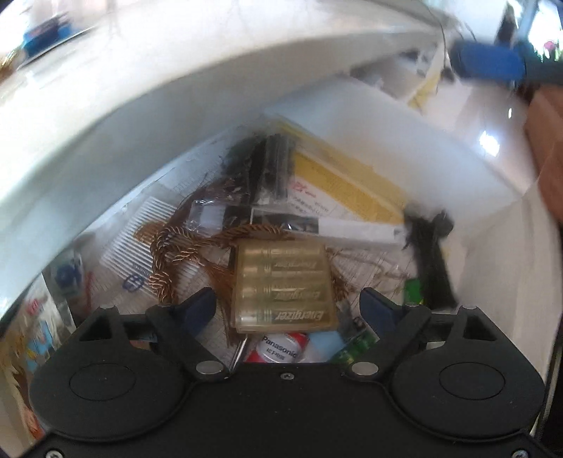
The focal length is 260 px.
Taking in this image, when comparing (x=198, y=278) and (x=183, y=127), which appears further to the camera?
(x=198, y=278)

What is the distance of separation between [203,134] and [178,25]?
115 mm

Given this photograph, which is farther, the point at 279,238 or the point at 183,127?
the point at 279,238

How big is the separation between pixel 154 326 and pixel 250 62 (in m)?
0.10

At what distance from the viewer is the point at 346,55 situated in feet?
0.46

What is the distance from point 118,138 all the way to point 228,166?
16.4 centimetres

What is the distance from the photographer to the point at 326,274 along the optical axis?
0.508 ft

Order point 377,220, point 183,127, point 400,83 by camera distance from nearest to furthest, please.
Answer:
point 183,127
point 377,220
point 400,83

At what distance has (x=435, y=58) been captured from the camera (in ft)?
1.47

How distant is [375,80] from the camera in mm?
329

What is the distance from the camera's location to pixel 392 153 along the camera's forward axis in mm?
211

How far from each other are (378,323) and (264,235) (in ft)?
0.32

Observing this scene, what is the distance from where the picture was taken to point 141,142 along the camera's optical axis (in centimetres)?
6.9

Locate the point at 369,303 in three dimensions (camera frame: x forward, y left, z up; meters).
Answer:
(0.123, -0.042, -0.039)

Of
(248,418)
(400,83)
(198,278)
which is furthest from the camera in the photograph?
(400,83)

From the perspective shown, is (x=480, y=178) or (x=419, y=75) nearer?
(x=480, y=178)

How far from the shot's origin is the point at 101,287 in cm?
15.0

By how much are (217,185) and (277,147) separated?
0.07 m

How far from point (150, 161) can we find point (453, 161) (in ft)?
0.69

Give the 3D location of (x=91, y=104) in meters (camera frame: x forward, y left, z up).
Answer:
(0.061, 0.064, 0.040)

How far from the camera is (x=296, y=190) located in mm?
222

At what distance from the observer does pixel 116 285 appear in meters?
0.15

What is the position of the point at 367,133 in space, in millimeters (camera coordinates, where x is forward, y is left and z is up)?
(215, -73, 83)
